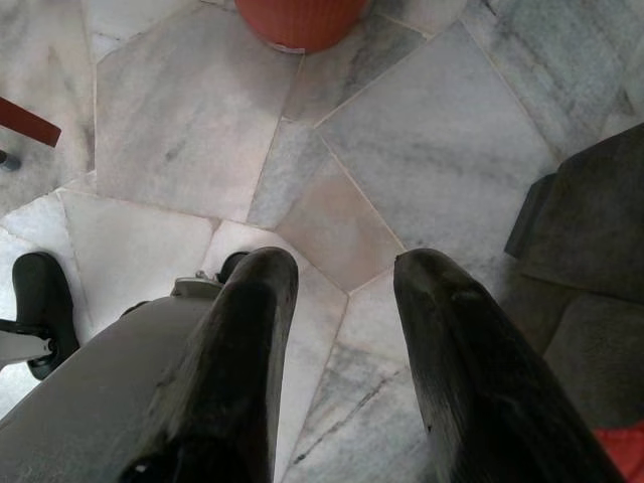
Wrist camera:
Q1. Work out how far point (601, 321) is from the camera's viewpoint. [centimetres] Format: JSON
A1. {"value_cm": 40.7}

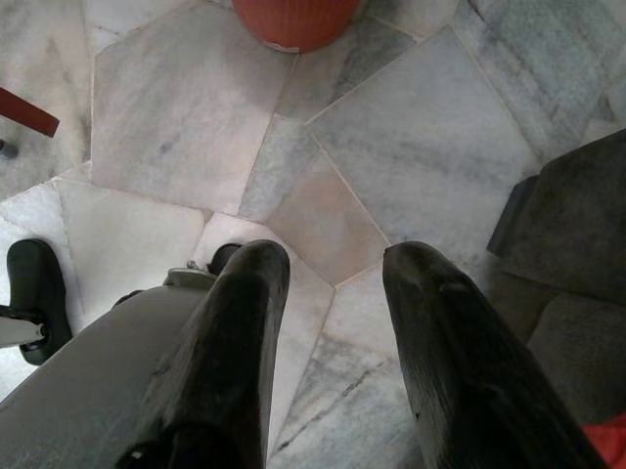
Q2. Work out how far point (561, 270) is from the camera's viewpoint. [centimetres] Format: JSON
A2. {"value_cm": 47.2}

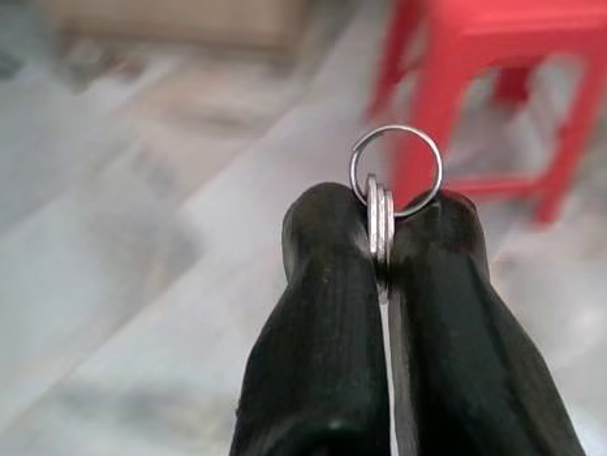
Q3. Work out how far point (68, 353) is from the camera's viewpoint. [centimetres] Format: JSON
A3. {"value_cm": 93.3}

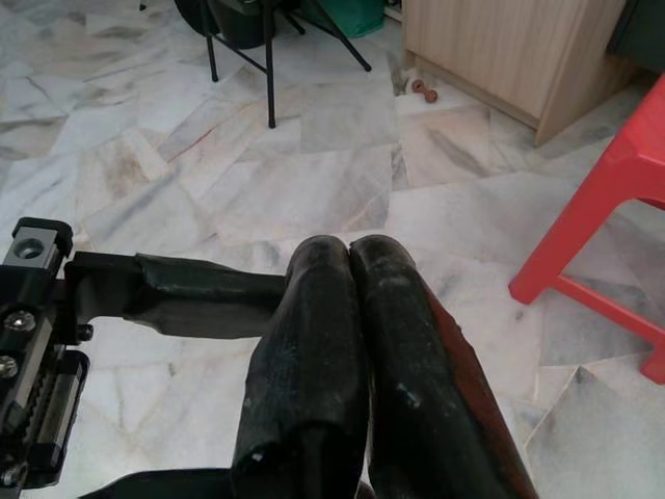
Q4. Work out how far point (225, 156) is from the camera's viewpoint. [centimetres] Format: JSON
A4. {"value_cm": 141.1}

